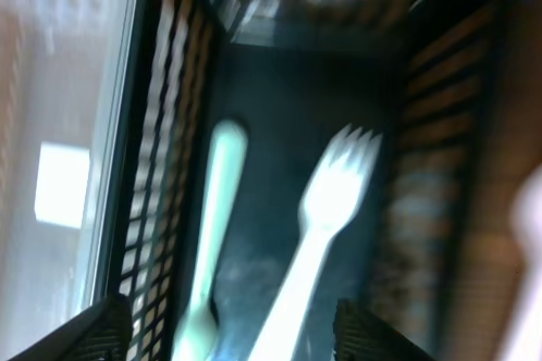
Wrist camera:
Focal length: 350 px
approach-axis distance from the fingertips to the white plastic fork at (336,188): 0.107m
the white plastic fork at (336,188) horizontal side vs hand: Right
